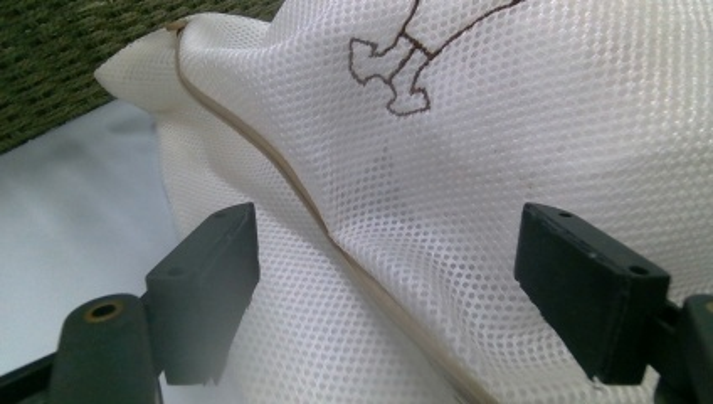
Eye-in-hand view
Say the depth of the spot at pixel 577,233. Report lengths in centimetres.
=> Approx. 8.0 cm
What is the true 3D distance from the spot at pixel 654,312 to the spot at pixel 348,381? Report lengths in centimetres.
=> Approx. 11.1 cm
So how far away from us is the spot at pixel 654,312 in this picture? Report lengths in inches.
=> Approx. 2.6 in
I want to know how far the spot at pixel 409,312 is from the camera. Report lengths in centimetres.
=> Approx. 14.6 cm
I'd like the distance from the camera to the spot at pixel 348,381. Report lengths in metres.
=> Approx. 0.146 m
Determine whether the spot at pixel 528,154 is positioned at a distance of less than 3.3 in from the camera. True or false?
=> False
